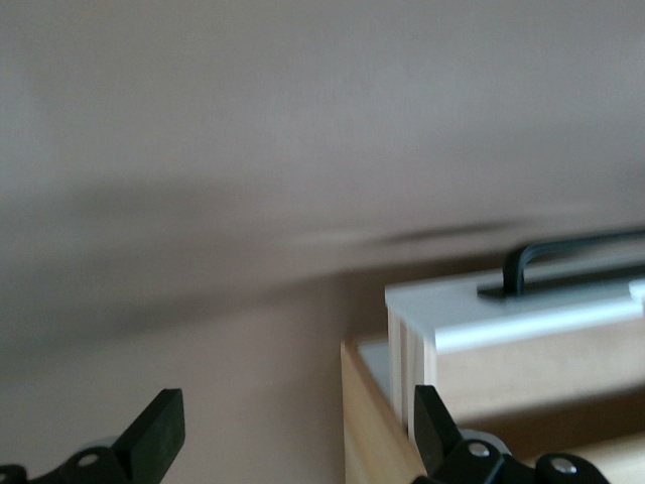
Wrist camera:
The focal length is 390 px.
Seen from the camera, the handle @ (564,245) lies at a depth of 28 cm.
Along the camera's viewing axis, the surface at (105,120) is 32 cm out.
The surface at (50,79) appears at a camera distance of 31 cm.
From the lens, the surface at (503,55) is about 39 cm away.
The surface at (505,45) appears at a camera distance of 39 cm.
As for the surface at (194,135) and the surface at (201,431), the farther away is the surface at (201,431).
